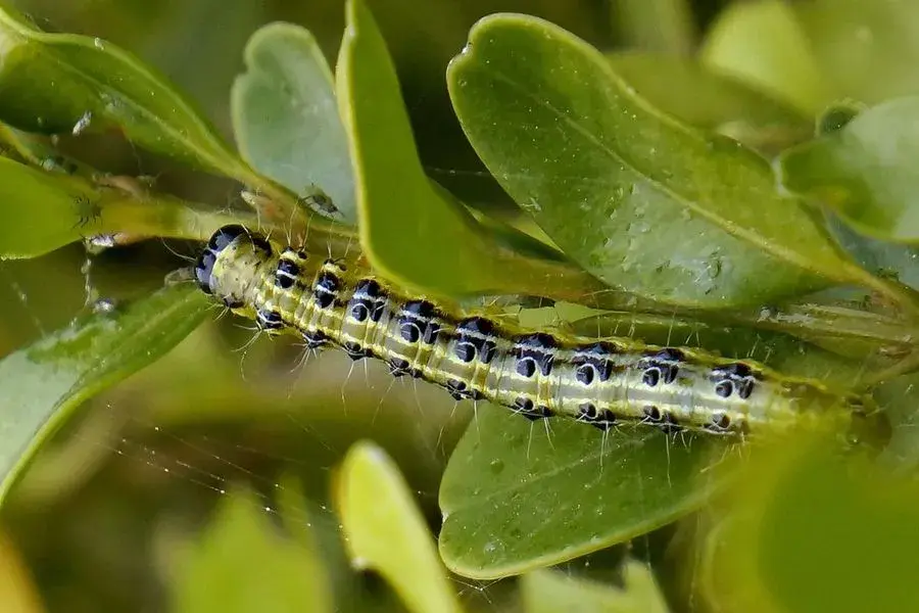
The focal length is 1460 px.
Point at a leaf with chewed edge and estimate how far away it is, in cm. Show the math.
Location: (632, 177)
Edges: (454, 60), (868, 281)
Apparent size = sqrt((868 - 454)^2 + (281 - 60)^2) = 469 px
True size ≈ 2.2 cm
Depth = focal length * true size / apparent size = 1460 * 2.2 / 469 = 6.8 cm
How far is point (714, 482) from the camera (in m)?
0.068
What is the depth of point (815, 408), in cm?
7.1
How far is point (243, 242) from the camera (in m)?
0.085
